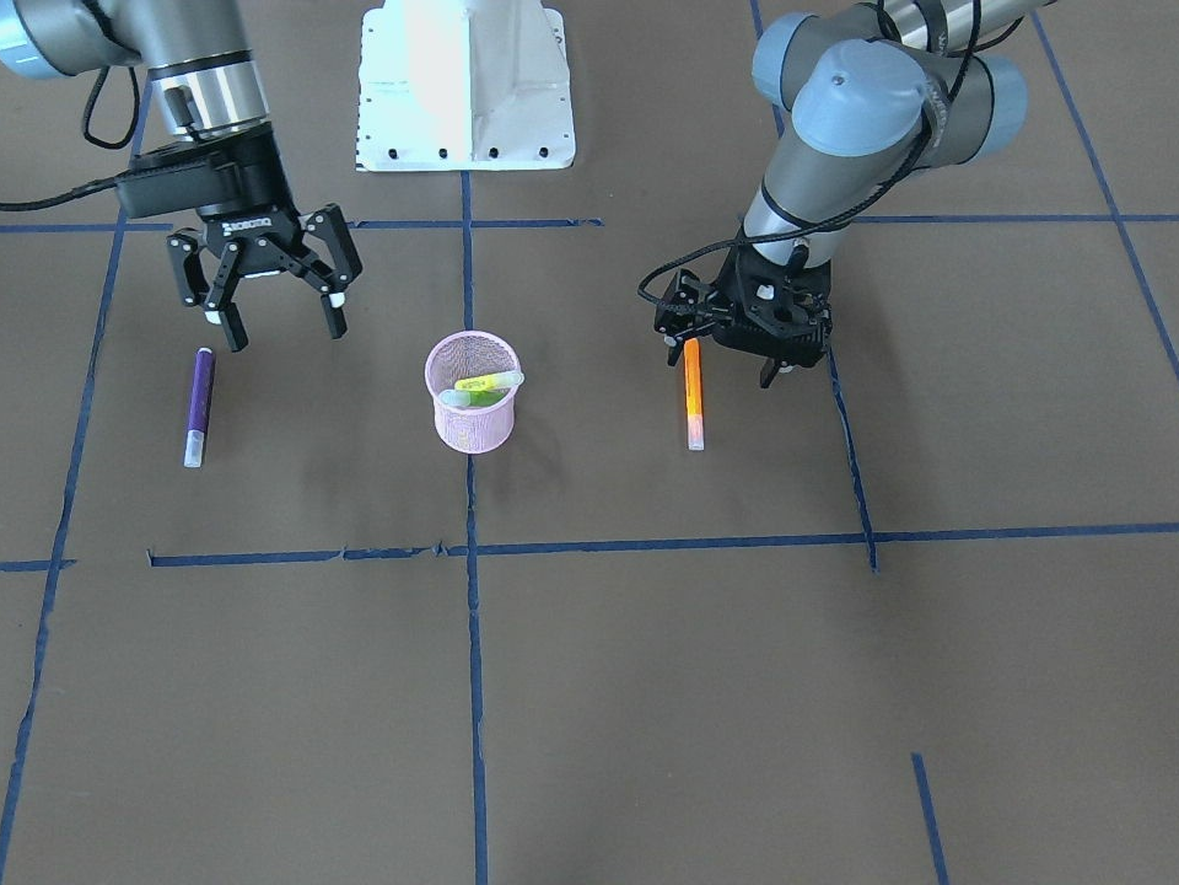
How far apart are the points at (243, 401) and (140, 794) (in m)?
0.384
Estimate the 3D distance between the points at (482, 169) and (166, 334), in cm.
41.3
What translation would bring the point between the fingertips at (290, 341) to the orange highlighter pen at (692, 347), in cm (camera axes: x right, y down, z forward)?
38.0, -2.0, 21.2
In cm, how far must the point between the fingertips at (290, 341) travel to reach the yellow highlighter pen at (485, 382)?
19.9
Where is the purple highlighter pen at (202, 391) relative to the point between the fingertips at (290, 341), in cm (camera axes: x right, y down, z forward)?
-13.8, 3.1, 16.4
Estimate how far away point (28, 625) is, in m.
0.785
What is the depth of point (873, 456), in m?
0.893
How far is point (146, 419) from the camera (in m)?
0.880
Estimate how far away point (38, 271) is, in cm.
94.7
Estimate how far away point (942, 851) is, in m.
0.740
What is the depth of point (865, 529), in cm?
86.0
